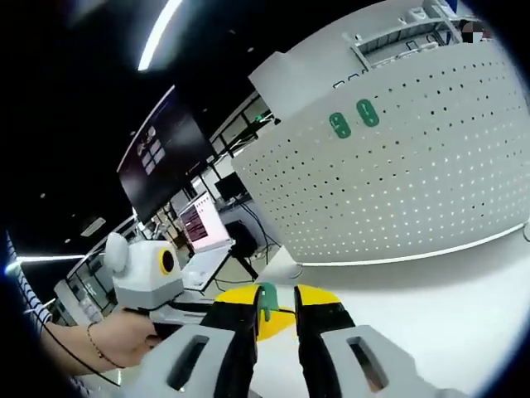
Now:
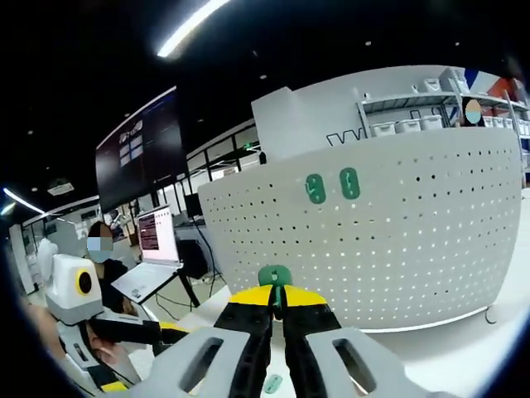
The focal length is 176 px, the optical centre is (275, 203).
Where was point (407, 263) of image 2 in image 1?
[440, 177]
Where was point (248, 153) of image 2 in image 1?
[263, 124]
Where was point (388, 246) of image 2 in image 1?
[418, 164]
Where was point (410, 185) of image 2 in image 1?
[423, 102]
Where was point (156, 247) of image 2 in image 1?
[205, 234]
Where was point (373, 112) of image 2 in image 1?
[369, 52]
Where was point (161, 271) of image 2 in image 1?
[216, 254]
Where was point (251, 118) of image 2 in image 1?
[253, 92]
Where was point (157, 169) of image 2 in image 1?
[185, 162]
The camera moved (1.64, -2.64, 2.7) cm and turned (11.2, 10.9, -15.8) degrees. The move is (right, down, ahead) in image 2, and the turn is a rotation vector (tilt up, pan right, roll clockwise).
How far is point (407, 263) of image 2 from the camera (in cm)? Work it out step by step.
Same point in image 1: (440, 177)
Lens distortion: too large to triangulate
Estimated depth ~ 20.6 cm
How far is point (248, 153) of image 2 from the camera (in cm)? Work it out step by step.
Same point in image 1: (263, 124)
Lens distortion: too large to triangulate
Estimated depth ~ 379.2 cm
